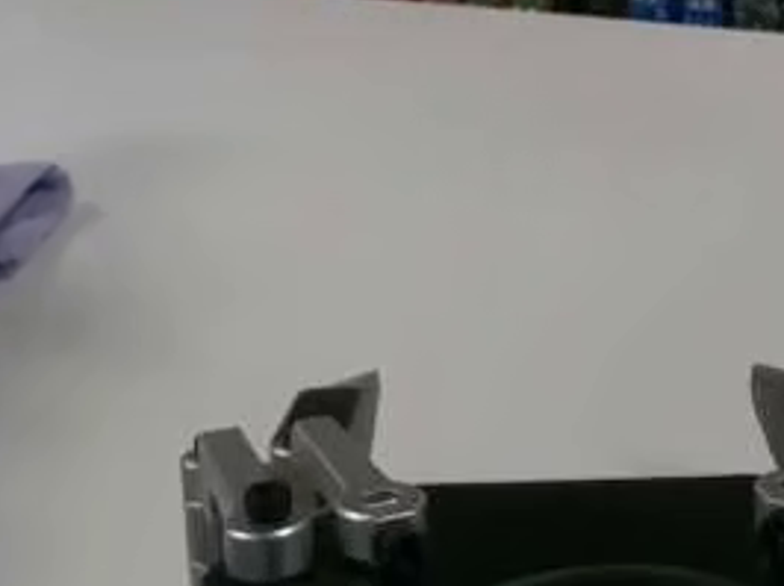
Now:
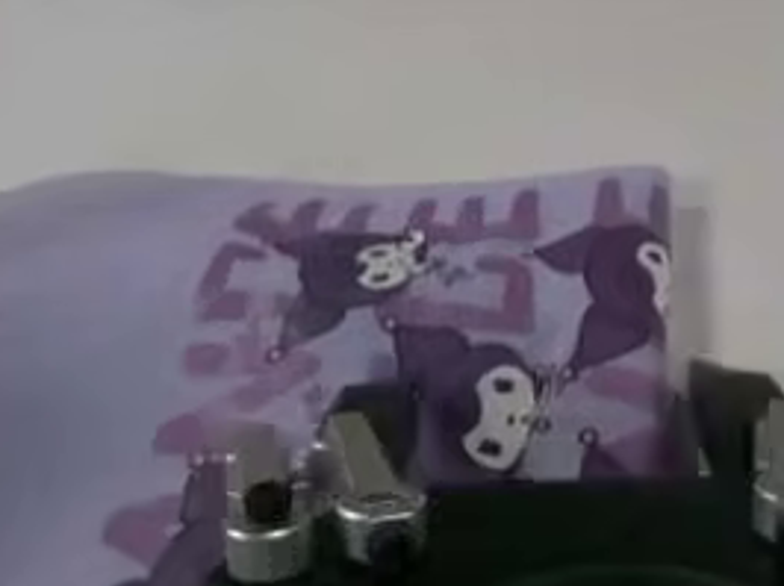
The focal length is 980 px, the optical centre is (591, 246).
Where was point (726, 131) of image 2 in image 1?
[260, 151]
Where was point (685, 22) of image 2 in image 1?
[267, 82]
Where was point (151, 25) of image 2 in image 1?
out of view
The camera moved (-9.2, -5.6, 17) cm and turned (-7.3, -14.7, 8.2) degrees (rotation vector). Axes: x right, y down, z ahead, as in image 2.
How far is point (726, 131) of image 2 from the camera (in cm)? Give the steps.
Match in image 1: (260, 151)
Lens distortion: small
Without the rotation = (260, 151) rotated by (7.3, 14.7, -8.2) degrees = (501, 60)
Disparity in x = 501 - 726 = -225 px
Pixels from centre = 501 - 591 = -90 px
Depth = (focal length * move right - pixels from centre * move ahead) / disparity = (980 * (-9.2) - (-90) * 17) / (-225) = (-9016 - (-1530)) / (-225) = -7486 / (-225) = 33.3 cm
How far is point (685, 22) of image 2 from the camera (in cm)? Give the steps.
Match in image 1: (267, 82)
Lens distortion: small
Without the rotation = (267, 82) rotated by (7.3, 14.7, -8.2) degrees = (496, -8)
Disparity in x = 496 - 685 = -189 px
Pixels from centre = 496 - 591 = -95 px
Depth = (focal length * move right - pixels from centre * move ahead) / disparity = (980 * (-9.2) - (-95) * 17) / (-189) = (-9016 - (-1615)) / (-189) = -7401 / (-189) = 39.2 cm
